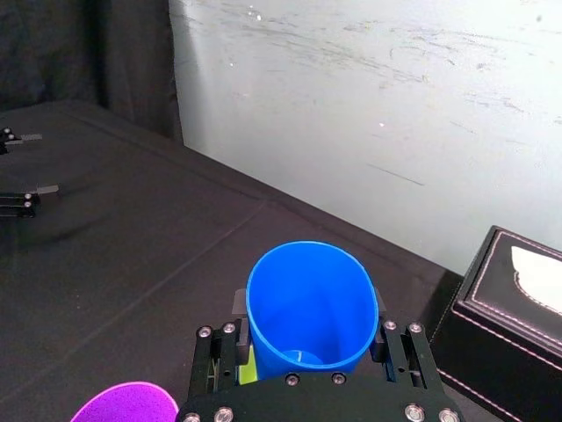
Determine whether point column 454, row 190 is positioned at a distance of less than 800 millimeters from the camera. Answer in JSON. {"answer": true}
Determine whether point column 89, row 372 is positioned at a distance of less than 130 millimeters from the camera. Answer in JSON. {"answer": false}
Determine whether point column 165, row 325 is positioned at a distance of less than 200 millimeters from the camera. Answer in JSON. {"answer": false}
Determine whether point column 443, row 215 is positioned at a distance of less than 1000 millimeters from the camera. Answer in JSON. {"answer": true}
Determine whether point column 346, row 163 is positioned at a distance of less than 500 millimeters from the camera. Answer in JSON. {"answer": false}
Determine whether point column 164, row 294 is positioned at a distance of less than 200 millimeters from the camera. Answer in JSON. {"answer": false}
